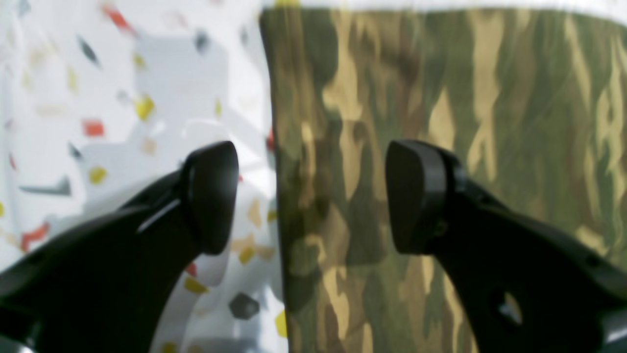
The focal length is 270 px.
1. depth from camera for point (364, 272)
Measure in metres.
Close to 0.14 m.
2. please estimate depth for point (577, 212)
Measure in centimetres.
Maybe 15 cm.
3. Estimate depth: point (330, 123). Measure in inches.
It's roughly 5 in from the lens.
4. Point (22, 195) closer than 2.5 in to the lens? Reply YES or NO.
NO
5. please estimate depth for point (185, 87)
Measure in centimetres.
13 cm, roughly.
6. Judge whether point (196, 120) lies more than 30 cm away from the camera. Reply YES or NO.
NO
